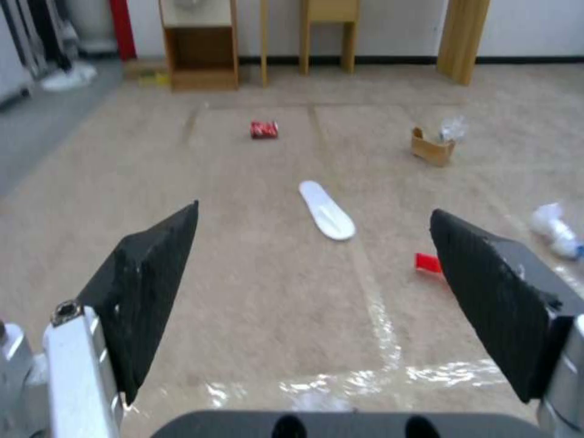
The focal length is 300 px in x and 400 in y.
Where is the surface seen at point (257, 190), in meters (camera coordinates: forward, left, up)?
(1.037, 0.122, 0.070)

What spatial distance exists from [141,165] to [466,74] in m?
1.976

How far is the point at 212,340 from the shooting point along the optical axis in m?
0.640

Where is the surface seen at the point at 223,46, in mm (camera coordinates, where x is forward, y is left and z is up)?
(1914, 445, 821)

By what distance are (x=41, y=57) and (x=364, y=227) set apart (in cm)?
222.7

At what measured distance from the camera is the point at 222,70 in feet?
5.853

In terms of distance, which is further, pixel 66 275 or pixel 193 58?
pixel 193 58

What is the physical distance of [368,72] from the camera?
2.030 metres

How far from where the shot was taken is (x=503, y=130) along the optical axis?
1401 millimetres

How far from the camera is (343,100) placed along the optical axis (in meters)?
1.653

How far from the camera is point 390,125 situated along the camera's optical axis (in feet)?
4.671

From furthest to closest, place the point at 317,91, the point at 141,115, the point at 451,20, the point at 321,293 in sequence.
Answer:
the point at 451,20
the point at 317,91
the point at 141,115
the point at 321,293

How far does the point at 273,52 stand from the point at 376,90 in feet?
2.810

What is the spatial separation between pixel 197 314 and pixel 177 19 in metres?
1.394

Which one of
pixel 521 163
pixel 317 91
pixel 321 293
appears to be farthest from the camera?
pixel 317 91

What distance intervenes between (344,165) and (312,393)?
0.738 m

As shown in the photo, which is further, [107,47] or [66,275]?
[107,47]

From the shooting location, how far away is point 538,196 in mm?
1028

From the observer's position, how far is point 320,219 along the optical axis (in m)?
0.923

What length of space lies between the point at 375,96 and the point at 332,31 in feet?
2.353

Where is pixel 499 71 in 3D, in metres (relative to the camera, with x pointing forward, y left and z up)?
(2.078, -1.446, 0.761)

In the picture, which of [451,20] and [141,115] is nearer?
[141,115]

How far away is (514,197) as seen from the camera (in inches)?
40.22
